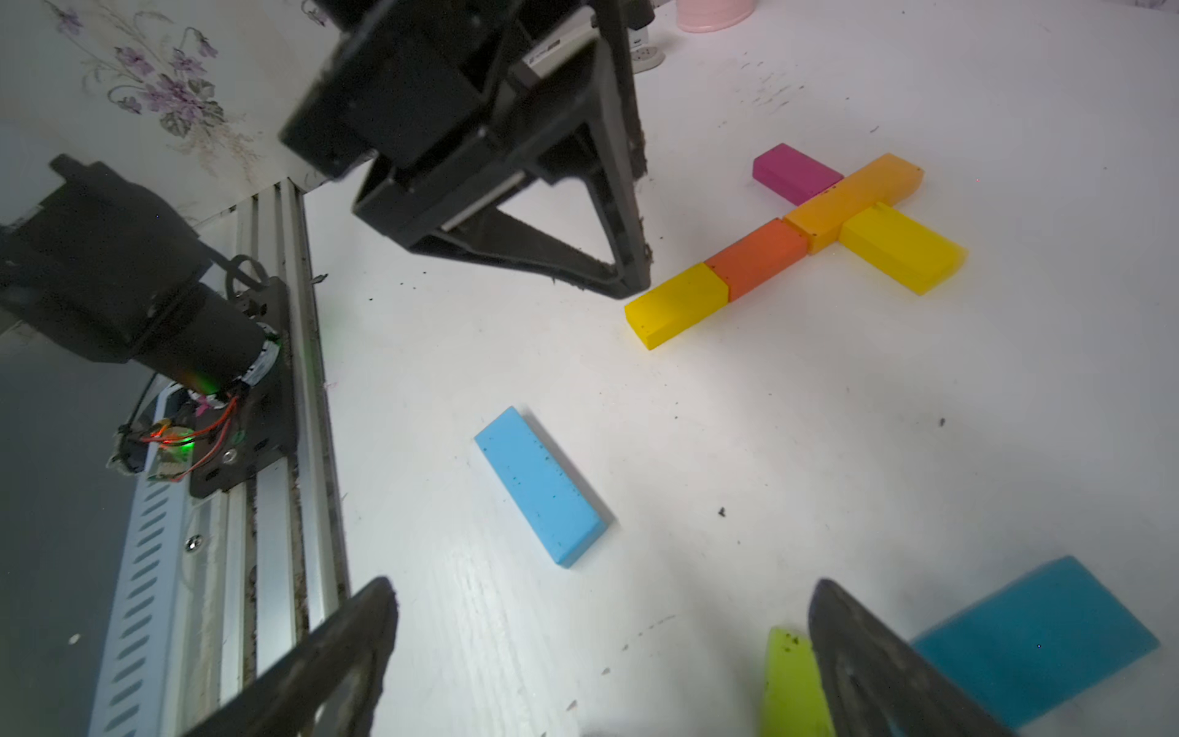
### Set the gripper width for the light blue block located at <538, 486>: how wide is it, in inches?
around 1.1 in

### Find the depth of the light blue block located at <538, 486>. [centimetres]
around 21.6 cm

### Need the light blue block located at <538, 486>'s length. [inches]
around 3.4 in

